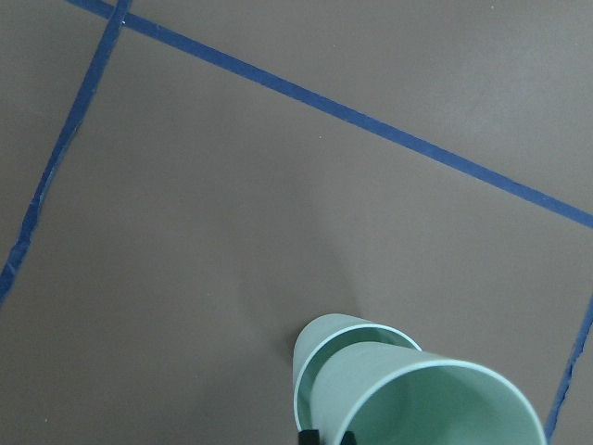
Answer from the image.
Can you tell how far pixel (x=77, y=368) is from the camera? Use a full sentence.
The estimated depth of pixel (x=77, y=368) from the camera is 11.0 in.
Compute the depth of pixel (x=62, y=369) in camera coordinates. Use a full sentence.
From the viewpoint of this photo, pixel (x=62, y=369) is 11.0 in away.
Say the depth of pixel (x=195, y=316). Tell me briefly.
The picture puts pixel (x=195, y=316) at a depth of 11.4 in.
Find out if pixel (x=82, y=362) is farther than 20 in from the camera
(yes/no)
no
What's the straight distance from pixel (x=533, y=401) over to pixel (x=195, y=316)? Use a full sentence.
A string stretched from pixel (x=533, y=401) to pixel (x=195, y=316) would measure 10.0 in.
